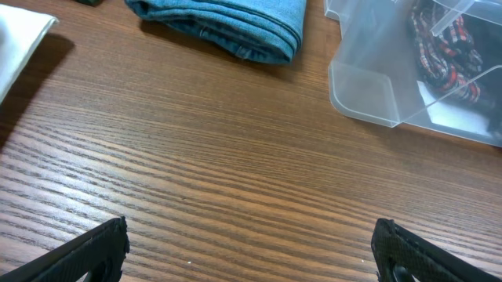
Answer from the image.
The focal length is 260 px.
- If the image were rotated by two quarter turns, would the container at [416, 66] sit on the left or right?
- Left.
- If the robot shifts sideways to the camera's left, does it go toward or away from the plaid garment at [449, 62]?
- Away from.
